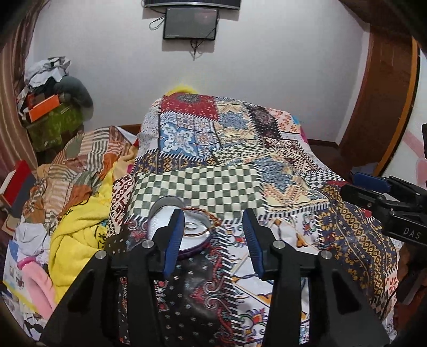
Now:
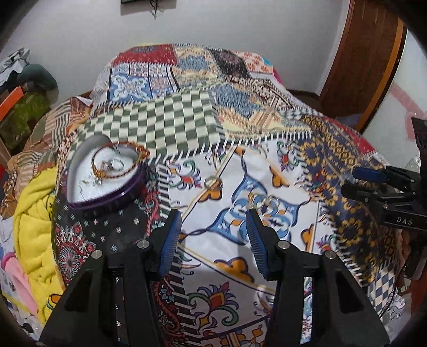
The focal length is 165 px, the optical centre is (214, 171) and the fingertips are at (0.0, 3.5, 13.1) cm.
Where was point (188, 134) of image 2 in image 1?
[242, 205]
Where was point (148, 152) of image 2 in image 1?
[219, 221]
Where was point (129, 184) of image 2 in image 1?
[203, 243]
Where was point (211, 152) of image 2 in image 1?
[258, 221]
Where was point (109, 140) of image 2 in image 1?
[179, 200]
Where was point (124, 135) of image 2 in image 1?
[188, 196]
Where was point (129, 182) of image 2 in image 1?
[204, 242]
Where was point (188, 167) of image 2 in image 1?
[240, 230]
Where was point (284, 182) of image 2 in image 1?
[304, 244]
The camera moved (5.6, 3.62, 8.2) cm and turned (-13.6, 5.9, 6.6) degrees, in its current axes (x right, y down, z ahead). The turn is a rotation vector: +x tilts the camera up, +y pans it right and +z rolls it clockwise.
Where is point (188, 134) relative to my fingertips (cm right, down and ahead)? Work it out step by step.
Same point in image 1: (242, 205)
Lens distortion: small
Corrected for the turn = (242, 205) rotated by (13.6, -5.9, -6.6) degrees = (226, 163)
Shift in x = 226 − 188 = 38 px
Pixels from centre = 226 − 214 = 12 px
Depth = (focal length × move right − pixels from centre × move ahead) ÷ shift = (165 × 5.6 − 12 × 8.2) ÷ 38 = (924 − 98.4) ÷ 38 = 825.6 ÷ 38 = 21.7 cm
Right of the camera ≈ -3.5 cm
Down from the camera ≈ -5.1 cm
Offset = (right, down, depth) − fingertips = (-3.5, -5.1, 21.7) − (0.0, 3.5, 13.1) = (-3.5, -8.6, 8.6) cm
Would closing now pinch that exact spot? no
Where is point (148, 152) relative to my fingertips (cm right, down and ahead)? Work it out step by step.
Same point in image 1: (219, 221)
Lens distortion: too large to triangulate
Depth ≈ 16.2 cm
Right of the camera ≈ -6.9 cm
Down from the camera ≈ -2.0 cm
Offset = (right, down, depth) − fingertips = (-6.9, -2.0, 16.2) − (0.0, 3.5, 13.1) = (-6.9, -5.5, 3.1) cm
Would closing now pinch that exact spot? no
